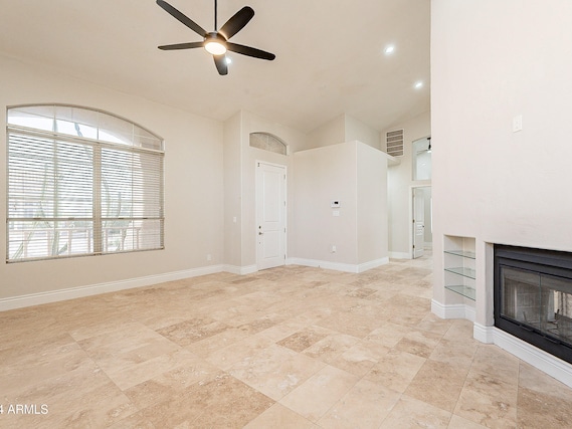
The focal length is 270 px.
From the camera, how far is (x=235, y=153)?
6173 millimetres

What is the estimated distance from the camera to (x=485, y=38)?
8.65 feet

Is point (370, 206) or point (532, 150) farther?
point (370, 206)

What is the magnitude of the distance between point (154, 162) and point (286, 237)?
11.2 feet

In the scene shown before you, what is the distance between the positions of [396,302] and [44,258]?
17.4 ft

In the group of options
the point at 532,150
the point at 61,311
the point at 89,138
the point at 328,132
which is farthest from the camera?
the point at 328,132

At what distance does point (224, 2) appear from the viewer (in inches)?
143

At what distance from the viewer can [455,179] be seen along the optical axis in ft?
10.1

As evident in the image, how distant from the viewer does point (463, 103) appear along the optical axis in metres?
2.92

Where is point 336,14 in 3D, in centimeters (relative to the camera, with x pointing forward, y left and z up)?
(404, -75, 296)

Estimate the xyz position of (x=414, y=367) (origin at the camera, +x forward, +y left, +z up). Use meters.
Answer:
(2.26, -1.09, -1.29)

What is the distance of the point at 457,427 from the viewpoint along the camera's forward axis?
159 centimetres

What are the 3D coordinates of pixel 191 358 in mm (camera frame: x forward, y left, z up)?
(2542, 855, -1312)

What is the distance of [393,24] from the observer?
4.36m

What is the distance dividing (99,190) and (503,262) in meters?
5.83

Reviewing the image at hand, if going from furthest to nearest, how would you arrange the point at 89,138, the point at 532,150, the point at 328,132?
1. the point at 328,132
2. the point at 89,138
3. the point at 532,150

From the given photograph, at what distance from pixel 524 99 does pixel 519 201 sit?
86 cm

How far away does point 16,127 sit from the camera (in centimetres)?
408

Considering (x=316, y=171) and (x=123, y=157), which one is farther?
(x=316, y=171)

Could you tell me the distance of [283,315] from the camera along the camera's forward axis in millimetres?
3535

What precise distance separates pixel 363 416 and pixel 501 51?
3.25m

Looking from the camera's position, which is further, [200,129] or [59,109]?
[200,129]

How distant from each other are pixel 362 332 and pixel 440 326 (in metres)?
0.95
